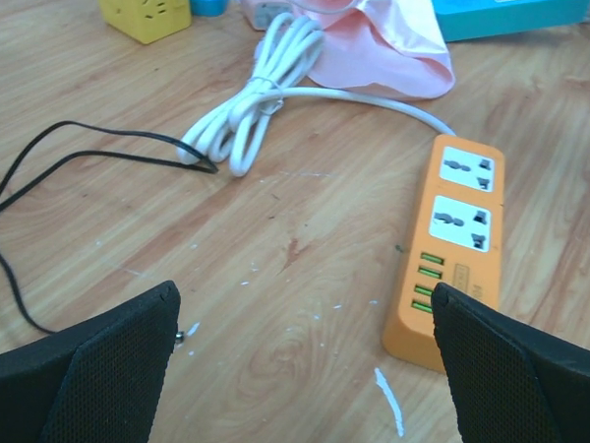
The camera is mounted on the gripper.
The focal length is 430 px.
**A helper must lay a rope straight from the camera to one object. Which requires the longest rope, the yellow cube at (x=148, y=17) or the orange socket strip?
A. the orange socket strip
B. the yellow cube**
B

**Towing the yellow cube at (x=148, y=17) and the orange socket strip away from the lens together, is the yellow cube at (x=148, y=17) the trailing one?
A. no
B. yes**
A

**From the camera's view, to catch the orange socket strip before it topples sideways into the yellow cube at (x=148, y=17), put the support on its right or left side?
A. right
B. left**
B

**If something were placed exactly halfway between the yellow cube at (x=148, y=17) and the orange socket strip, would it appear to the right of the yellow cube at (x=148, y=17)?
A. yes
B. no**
A

